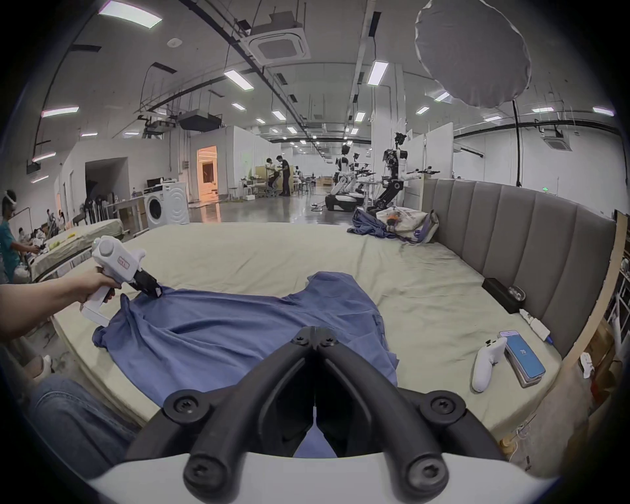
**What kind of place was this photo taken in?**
It was taken in a large indoor workspace with bright ceiling lights and robotic equipment.

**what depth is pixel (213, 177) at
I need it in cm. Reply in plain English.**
From the lens, pixel (213, 177) is about 632.6 cm away.

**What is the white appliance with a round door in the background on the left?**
A front-loading washing machine

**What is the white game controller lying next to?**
It is lying next to a blue-screened, phone-like device on the bed.

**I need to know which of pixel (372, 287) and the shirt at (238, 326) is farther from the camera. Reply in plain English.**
Seen from the camera, of pixel (372, 287) and the shirt at (238, 326) the further one is pixel (372, 287).

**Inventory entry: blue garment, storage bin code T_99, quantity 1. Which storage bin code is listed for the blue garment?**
The storage bin code listed for the blue garment is T_99.

